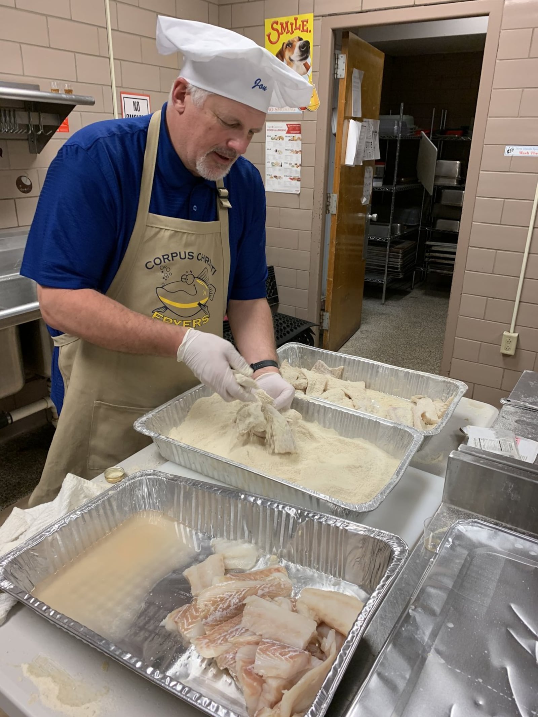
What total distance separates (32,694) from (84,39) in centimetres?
304

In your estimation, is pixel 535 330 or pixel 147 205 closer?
pixel 147 205

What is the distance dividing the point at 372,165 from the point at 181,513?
3888 millimetres

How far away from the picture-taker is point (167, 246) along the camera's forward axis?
1.43 meters

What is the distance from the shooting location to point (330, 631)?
805mm

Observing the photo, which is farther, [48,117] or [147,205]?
[48,117]

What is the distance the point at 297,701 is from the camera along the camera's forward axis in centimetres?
68

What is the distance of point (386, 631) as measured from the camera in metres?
0.79

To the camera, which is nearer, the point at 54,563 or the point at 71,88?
the point at 54,563

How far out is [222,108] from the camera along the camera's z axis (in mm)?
1272

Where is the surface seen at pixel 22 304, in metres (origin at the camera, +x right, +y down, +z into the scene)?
(-1.16, -0.25, 2.36)

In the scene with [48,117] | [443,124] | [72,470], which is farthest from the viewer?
[443,124]

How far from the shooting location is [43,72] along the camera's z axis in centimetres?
256

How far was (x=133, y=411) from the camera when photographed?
1.54m

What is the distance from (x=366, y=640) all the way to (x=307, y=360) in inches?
49.1

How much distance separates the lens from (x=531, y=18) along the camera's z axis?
8.59ft

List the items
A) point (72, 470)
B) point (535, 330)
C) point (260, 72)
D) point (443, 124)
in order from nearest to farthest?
point (260, 72), point (72, 470), point (535, 330), point (443, 124)

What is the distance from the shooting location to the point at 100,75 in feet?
9.30

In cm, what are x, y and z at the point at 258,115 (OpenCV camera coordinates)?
(-3, -65, 134)

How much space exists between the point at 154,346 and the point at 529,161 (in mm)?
2502

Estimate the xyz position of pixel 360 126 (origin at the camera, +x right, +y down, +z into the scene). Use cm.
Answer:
(67, -170, 368)

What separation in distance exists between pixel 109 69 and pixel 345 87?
1.54m

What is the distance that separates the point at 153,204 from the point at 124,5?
86.8 inches
